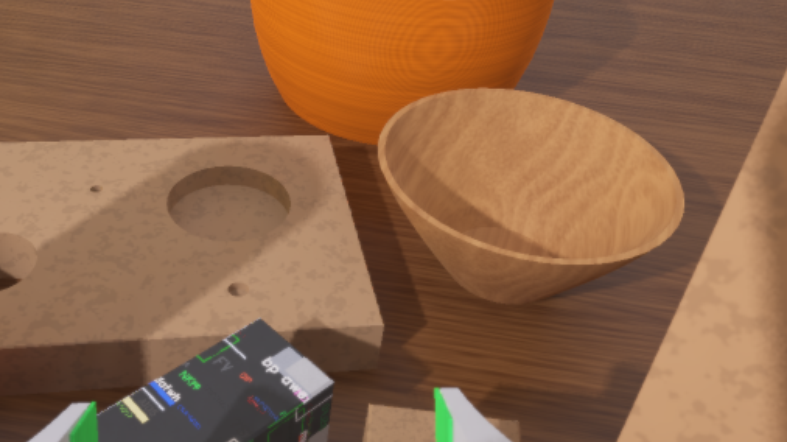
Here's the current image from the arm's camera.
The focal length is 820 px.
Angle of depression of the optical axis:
38 degrees
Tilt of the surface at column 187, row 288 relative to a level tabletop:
0 degrees
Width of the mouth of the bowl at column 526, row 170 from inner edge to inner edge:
10.5 cm
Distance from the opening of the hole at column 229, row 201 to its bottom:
0.9 cm
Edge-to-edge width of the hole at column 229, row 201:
4.7 cm
